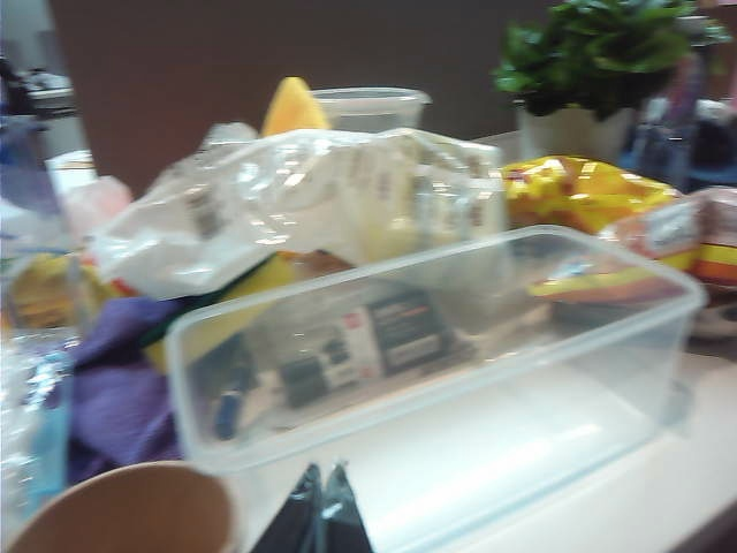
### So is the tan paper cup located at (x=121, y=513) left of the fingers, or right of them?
Should be left.

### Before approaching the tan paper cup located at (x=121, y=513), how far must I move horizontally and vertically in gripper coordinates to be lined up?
The sideways and vertical offset from the gripper's axis to the tan paper cup located at (x=121, y=513) is 89 mm left and 95 mm down.

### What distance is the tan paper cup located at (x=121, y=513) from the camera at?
The camera is 199 mm from the tan paper cup located at (x=121, y=513).

